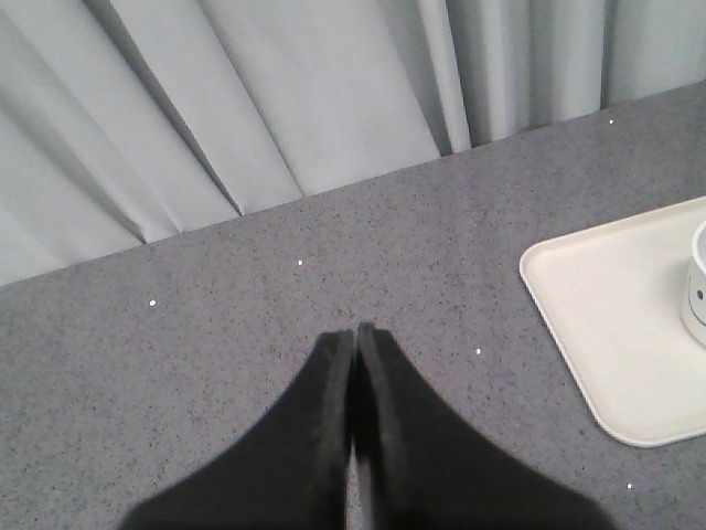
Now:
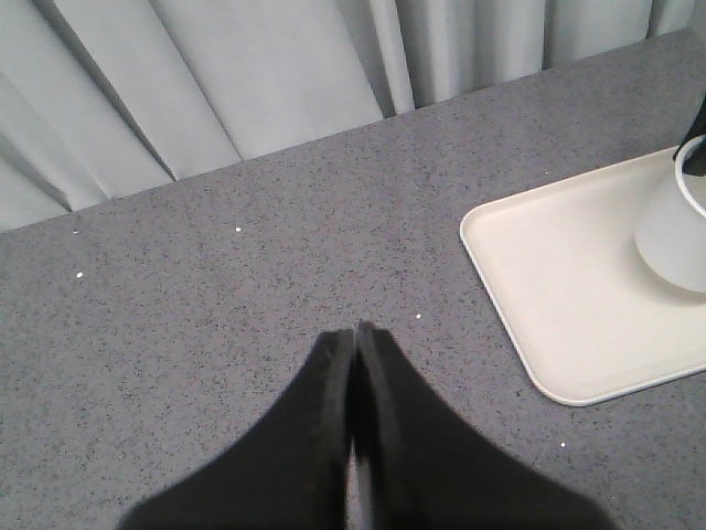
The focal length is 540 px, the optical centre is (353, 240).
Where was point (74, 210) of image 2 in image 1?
[148, 242]
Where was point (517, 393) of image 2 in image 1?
[581, 432]
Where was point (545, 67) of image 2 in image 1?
[603, 107]
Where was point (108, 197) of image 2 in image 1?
[179, 230]
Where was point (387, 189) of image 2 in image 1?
[445, 225]
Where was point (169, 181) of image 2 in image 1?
[235, 216]
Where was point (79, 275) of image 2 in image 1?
[153, 303]
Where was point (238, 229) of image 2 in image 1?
[300, 262]
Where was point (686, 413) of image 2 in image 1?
out of view
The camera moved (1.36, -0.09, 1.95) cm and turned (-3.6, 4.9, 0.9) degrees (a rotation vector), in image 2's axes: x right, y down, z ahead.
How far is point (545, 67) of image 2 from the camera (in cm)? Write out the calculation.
In image 1: (603, 107)
Lens distortion: small
Without the rotation = (603, 107) rotated by (3.6, -4.9, -0.9) degrees = (550, 72)
Disparity in x = 550 - 545 = 5 px, too small to triangulate
Estimated depth: about 73.0 cm
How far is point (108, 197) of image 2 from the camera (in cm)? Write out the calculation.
In image 1: (179, 230)
Lens distortion: small
Without the rotation = (179, 230) rotated by (3.6, -4.9, -0.9) degrees = (125, 198)
Disparity in x = 125 - 108 = 17 px
Pixels from centre = 125 - 353 = -228 px
Depth = (focal length * move right - pixels from centre * move ahead) / disparity = (540 * 1.36 - (-228) * 1.95) / 17 = (734.4 - (-444.6)) / 17 = 1179 / 17 = 69.4 cm
